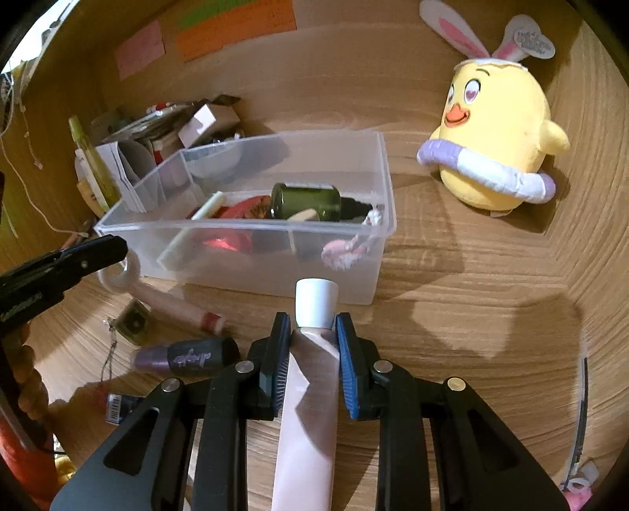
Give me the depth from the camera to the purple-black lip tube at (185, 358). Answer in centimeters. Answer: ~13.2cm
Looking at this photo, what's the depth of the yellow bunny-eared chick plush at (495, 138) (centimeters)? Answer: ~14.4cm
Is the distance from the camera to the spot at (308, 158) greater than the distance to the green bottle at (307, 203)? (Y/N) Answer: Y
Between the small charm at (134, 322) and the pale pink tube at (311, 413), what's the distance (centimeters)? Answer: ~16.9cm
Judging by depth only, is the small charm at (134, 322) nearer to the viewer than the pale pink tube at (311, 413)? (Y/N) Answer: N
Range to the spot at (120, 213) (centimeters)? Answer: ~19.2cm
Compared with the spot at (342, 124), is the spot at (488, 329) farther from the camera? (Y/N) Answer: N
